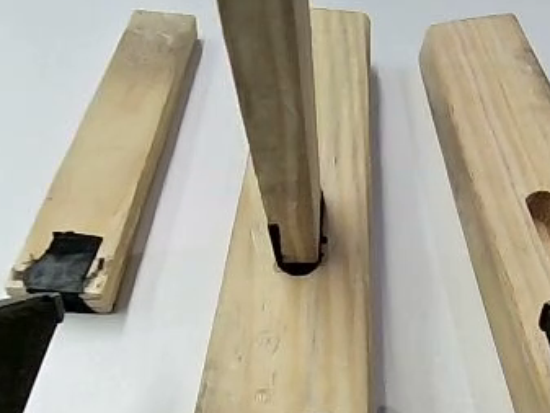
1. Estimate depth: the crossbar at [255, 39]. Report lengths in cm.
5.9
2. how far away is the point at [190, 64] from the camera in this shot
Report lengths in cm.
21.3
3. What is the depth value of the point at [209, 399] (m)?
0.104
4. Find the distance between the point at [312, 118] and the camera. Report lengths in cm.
7.7
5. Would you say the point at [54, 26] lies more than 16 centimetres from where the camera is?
yep
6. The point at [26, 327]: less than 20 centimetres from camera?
yep
